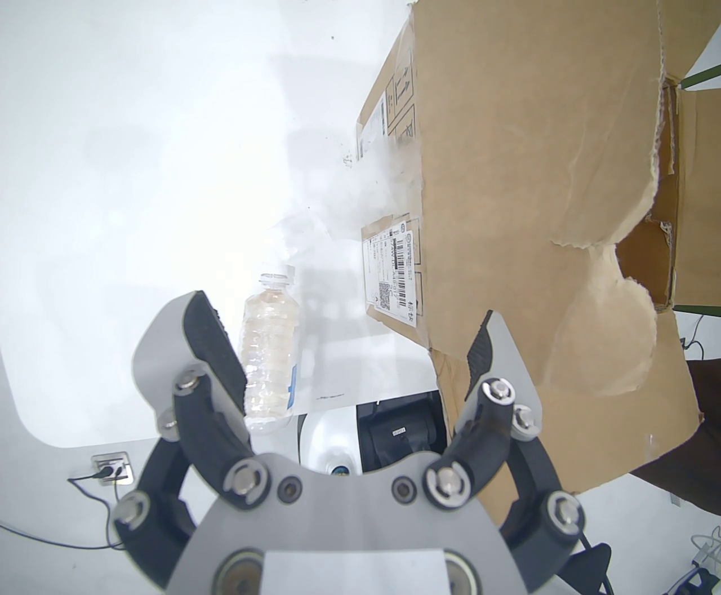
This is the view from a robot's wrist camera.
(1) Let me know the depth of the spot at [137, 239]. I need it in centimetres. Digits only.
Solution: 27.7
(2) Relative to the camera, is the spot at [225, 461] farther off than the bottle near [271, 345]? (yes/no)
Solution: no
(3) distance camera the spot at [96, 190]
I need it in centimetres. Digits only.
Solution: 26.1
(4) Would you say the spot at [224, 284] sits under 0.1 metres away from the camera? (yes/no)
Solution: no
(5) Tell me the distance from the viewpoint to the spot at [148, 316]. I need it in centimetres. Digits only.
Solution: 29.0
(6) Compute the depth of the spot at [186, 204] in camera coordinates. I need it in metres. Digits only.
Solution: 0.285
